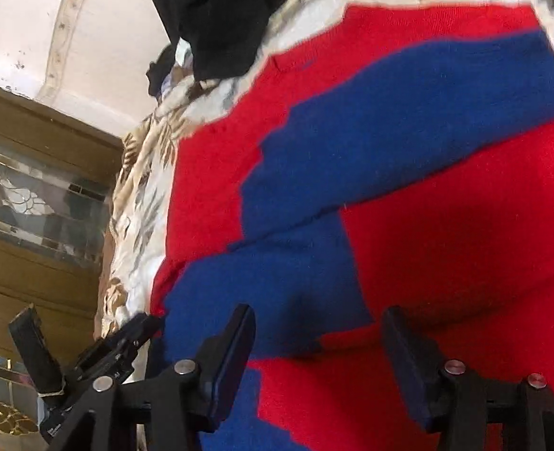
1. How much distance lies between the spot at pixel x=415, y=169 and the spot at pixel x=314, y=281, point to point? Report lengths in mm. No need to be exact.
77 millimeters
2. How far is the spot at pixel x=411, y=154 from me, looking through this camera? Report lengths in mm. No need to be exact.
123 millimeters
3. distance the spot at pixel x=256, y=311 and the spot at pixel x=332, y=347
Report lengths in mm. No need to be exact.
61 millimeters
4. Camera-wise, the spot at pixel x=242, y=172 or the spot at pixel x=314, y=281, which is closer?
the spot at pixel x=314, y=281
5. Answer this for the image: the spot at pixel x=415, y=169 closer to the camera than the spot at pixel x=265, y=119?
yes
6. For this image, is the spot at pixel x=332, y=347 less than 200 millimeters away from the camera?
yes
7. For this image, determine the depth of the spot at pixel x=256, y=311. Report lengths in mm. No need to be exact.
180 millimeters
